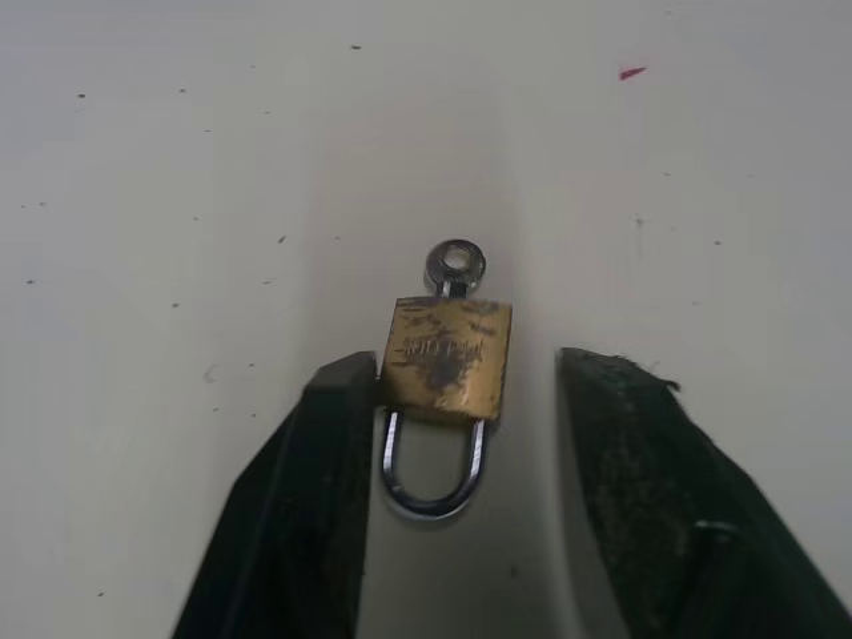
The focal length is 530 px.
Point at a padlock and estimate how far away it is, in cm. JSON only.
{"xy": [447, 342], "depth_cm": 9.6}
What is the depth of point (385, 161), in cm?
12.7
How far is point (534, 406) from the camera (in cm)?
9.9
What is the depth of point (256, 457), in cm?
7.3
